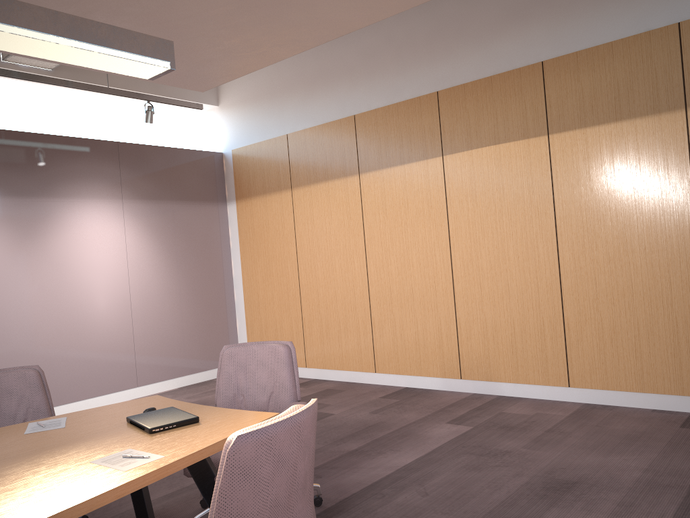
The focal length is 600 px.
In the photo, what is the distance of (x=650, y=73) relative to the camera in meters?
4.77

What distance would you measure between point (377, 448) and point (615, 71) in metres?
3.60

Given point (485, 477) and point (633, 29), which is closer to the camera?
point (485, 477)

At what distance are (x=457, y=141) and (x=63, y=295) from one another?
448 centimetres

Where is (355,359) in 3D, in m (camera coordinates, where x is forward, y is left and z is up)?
(6.90, -0.12, -1.16)

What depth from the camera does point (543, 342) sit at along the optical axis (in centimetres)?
545

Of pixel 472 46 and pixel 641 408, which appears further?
pixel 472 46

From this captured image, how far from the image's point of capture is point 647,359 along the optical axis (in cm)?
489

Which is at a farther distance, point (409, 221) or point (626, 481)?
point (409, 221)

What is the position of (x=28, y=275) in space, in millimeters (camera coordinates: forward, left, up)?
(6212, 3289, -172)

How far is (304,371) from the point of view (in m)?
7.46

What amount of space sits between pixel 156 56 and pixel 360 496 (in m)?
2.68

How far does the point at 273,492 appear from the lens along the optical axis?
5.94 ft

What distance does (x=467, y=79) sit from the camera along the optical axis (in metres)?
5.81

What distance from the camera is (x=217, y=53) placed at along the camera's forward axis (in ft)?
15.2

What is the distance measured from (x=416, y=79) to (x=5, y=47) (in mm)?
4417

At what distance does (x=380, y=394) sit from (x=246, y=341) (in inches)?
102

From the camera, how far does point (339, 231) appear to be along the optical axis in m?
6.95

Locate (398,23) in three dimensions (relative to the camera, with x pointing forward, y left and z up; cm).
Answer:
(629, -56, 248)

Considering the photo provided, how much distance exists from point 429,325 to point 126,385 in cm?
359

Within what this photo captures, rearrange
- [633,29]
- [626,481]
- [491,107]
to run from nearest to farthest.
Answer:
[626,481]
[633,29]
[491,107]

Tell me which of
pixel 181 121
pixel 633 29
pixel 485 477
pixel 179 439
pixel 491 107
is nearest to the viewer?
pixel 179 439

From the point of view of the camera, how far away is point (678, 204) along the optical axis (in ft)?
15.4
